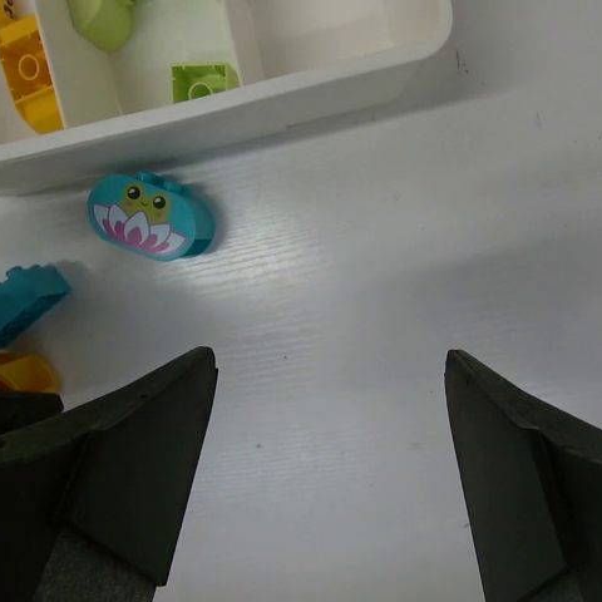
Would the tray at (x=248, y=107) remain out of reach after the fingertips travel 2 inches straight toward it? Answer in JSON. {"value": true}
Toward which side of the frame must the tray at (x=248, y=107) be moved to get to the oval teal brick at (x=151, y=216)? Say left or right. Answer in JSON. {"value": "left"}
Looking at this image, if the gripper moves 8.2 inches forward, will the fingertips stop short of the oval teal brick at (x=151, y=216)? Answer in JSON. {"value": false}
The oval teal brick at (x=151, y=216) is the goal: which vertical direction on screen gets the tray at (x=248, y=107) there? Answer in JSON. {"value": "down"}
